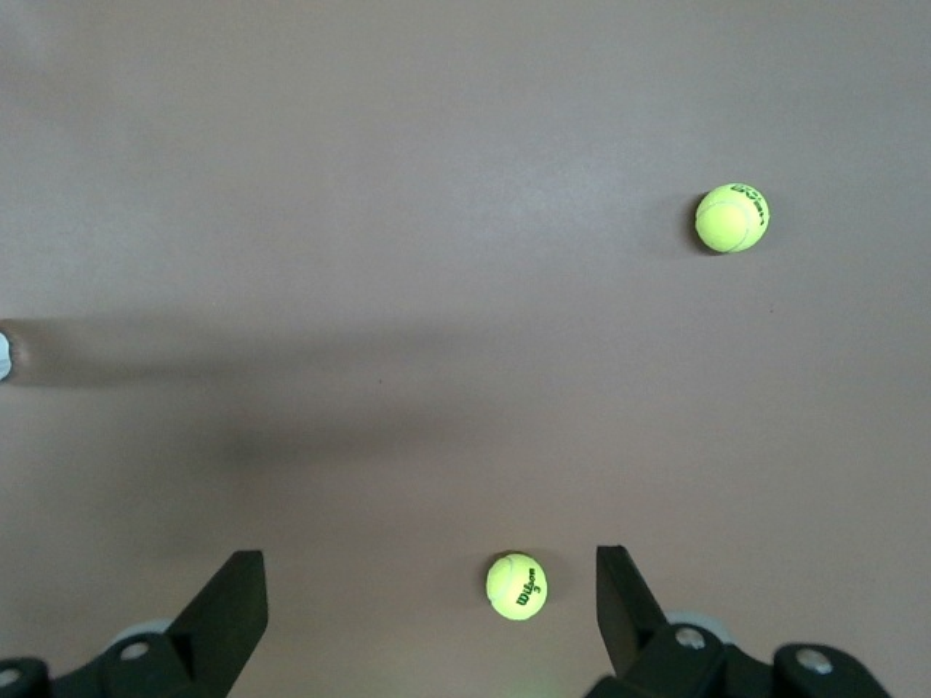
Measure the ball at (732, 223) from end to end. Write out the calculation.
Real span: about 6.5 cm
Opposite edges: (732, 183), (732, 252)
Span in the image = 252 - 183 = 69 px
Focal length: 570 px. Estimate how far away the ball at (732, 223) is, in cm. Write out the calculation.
Distance = focal length * real span / span in the image = 570 * 6.5 / 69 = 53.7 cm
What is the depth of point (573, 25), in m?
0.55
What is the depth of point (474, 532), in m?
0.65
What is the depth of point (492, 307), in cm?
60.6
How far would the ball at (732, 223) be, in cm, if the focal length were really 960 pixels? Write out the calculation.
Distance = focal length * real span / span in the image = 960 * 6.5 / 69 = 90.4 cm
